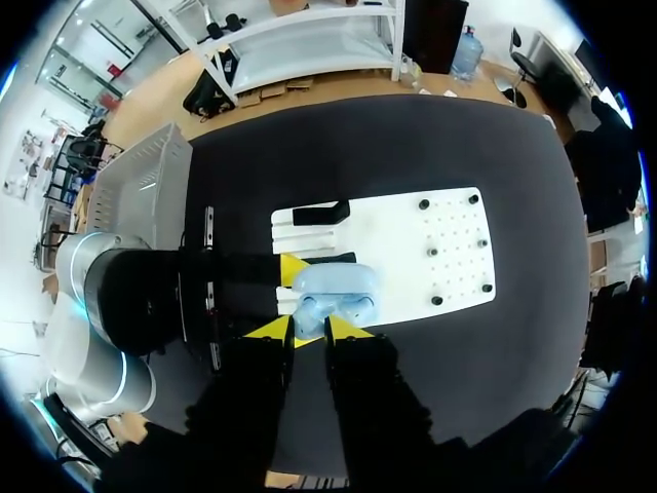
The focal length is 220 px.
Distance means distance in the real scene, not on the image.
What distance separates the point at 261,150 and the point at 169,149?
0.513 ft

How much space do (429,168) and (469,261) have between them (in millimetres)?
138

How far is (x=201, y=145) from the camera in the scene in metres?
0.343

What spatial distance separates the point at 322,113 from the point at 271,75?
1218 millimetres

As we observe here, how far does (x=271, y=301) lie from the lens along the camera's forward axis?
27.1cm

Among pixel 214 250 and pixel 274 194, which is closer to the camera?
pixel 214 250

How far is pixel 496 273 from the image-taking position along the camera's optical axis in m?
0.223

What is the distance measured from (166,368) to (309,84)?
1.528 metres

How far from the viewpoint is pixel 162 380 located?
0.281 m

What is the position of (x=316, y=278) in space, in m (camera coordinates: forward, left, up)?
(0.111, 0.000, -0.020)

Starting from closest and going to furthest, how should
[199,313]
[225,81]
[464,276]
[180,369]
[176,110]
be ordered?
[199,313] < [464,276] < [180,369] < [225,81] < [176,110]

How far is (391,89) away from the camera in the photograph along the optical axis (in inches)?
42.97

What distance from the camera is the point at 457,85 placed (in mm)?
1003

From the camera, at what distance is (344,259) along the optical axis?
23.2cm

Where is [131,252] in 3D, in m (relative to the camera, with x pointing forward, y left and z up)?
(0.093, 0.108, -0.007)

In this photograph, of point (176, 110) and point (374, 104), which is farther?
point (176, 110)

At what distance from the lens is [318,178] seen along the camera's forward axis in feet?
0.944
